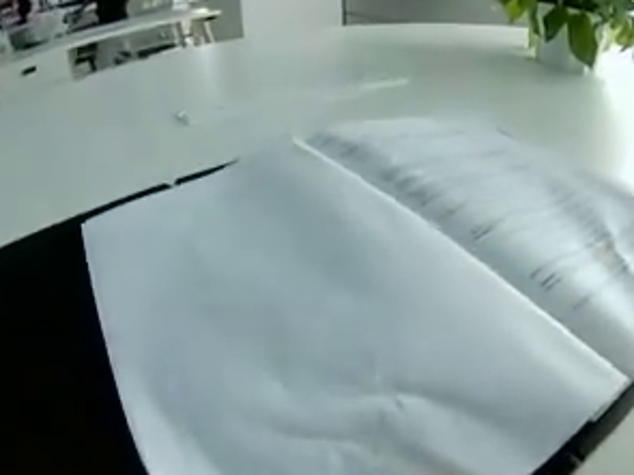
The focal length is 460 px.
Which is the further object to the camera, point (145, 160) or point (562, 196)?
point (145, 160)

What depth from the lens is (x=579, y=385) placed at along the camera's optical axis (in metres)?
0.157

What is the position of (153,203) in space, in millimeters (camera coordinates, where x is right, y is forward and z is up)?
(-118, 314, 27)

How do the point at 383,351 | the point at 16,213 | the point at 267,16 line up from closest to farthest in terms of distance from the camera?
1. the point at 383,351
2. the point at 16,213
3. the point at 267,16

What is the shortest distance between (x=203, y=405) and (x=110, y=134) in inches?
16.06

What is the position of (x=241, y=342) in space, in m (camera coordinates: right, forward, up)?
(-0.034, 0.196, -0.046)

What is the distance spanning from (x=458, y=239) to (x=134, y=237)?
200mm

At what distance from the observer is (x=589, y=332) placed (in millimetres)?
179

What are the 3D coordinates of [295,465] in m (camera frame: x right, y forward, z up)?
(-0.008, 0.145, -0.080)

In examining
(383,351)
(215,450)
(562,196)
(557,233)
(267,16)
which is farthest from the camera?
(267,16)

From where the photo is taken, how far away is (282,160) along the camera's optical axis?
13.32 inches

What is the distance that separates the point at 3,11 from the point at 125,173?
497.5 cm

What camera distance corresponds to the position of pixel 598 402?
0.148 meters

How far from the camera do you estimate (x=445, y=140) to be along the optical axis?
36.5 cm

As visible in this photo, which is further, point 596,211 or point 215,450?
point 596,211

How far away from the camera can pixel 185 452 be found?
5.91 inches

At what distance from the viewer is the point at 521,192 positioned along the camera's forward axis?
11.42 inches

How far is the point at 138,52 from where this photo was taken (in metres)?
3.571

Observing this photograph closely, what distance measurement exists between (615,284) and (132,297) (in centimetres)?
26.1

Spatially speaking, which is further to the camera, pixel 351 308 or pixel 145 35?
pixel 145 35

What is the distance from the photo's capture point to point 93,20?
12.002 feet

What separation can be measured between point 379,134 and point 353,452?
0.275 m

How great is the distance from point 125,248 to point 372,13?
11.609 feet
